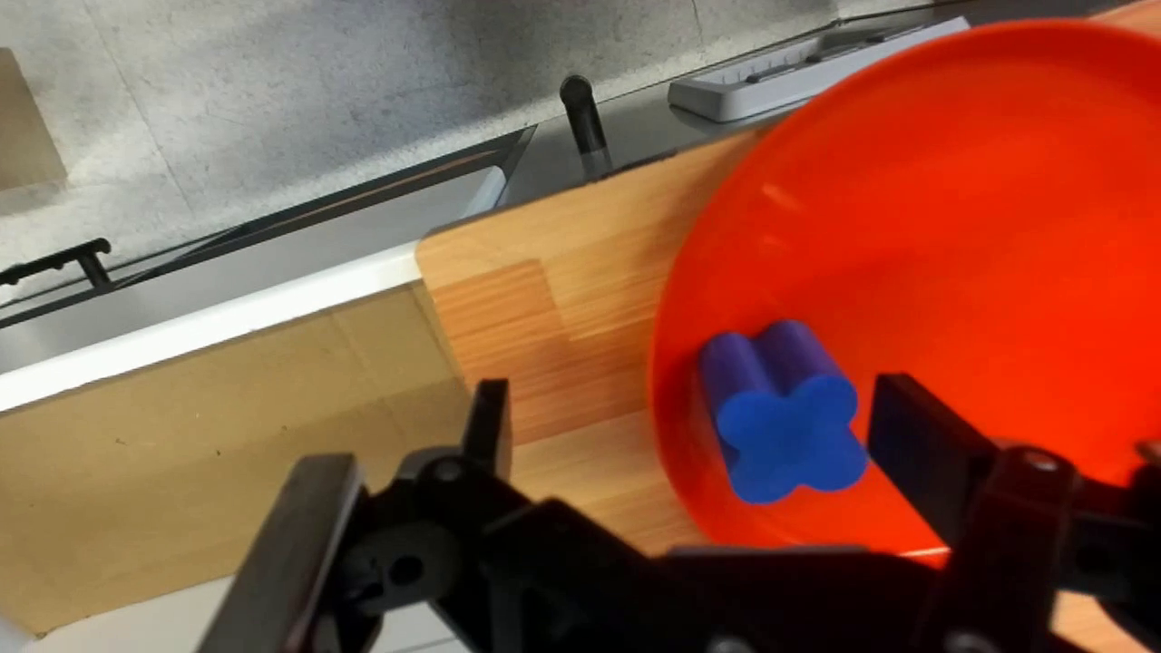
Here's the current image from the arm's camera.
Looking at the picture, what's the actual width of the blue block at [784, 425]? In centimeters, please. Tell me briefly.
The blue block at [784, 425] is approximately 3.7 cm in width.
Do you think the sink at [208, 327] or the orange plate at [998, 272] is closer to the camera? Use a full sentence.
Depth-wise, of the sink at [208, 327] and the orange plate at [998, 272], the nearer is the orange plate.
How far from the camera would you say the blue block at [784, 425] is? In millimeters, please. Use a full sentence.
The distance between the lens and the blue block at [784, 425] is 174 mm.
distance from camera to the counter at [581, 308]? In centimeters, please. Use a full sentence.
Looking through the camera, the counter at [581, 308] is about 20.9 cm away.
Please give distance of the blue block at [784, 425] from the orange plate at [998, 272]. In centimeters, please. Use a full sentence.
The Euclidean distance from the blue block at [784, 425] to the orange plate at [998, 272] measures 8.3 cm.
